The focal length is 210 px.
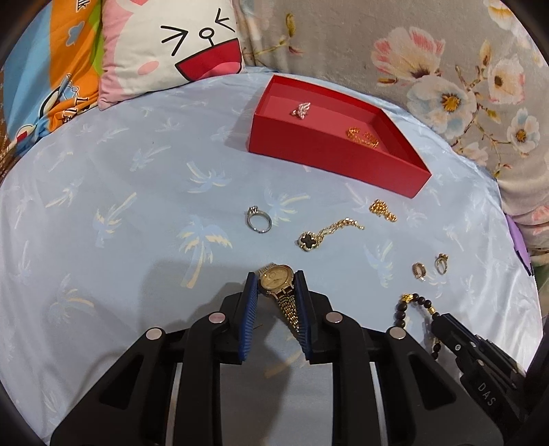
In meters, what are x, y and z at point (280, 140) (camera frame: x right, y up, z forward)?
(0.006, 0.090, 0.218)

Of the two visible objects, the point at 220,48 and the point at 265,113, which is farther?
the point at 220,48

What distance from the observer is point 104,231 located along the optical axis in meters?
0.133

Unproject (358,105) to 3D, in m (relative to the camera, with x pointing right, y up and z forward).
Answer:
(0.178, 0.249, 0.374)

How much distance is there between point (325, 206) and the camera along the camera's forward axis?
20.4 cm

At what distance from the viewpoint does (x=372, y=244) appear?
0.187 metres

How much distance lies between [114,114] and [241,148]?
0.262 m

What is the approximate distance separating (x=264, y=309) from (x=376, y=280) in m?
0.100

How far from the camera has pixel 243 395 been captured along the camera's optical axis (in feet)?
0.305

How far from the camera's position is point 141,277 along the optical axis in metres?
0.122

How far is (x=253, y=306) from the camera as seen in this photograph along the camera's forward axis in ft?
0.317

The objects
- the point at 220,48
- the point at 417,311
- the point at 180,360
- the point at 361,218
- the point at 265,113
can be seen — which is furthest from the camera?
the point at 220,48

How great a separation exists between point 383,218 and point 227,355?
212 mm

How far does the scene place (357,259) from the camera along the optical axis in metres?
0.172

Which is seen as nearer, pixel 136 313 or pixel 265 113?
pixel 136 313

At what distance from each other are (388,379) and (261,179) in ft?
0.631

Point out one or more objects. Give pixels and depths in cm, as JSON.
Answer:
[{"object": "red box", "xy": [329, 156], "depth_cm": 22.7}, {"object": "stone", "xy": [259, 219], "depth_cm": 17.6}, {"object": "bed", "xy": [102, 191], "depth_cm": 15.5}]

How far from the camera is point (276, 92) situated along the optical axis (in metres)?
0.373
